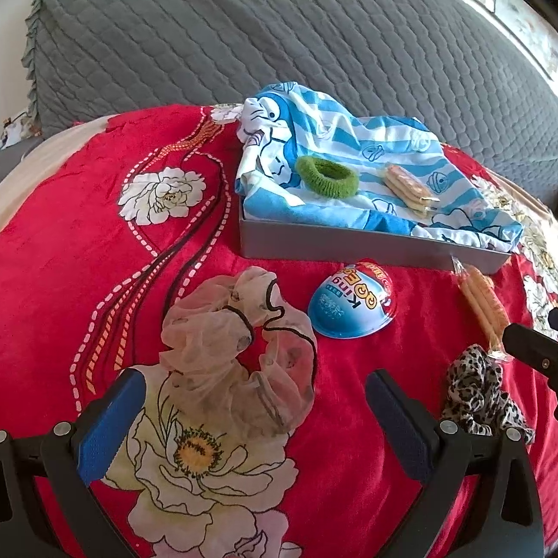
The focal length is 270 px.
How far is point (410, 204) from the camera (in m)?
0.255
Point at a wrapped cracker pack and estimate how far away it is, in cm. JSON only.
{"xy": [481, 301], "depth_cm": 16.3}
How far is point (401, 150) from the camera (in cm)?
30.0
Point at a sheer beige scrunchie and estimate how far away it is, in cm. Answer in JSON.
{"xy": [236, 344], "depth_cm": 12.4}
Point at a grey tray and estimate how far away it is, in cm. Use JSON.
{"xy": [348, 251], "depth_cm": 20.5}
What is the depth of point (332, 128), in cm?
29.6
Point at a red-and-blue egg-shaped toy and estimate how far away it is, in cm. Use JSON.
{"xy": [352, 301], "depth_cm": 15.4}
